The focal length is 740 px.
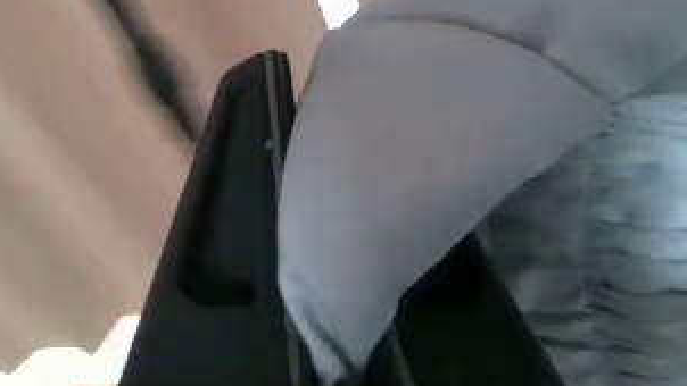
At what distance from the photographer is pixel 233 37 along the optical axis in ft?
2.796

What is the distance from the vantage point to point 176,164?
102.3 cm

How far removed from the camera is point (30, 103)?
2.951 ft

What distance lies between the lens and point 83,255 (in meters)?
1.171

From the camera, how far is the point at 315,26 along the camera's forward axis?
0.862 metres

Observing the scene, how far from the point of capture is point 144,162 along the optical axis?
102.0 cm

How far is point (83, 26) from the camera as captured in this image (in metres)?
0.814

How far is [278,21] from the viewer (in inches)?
33.20
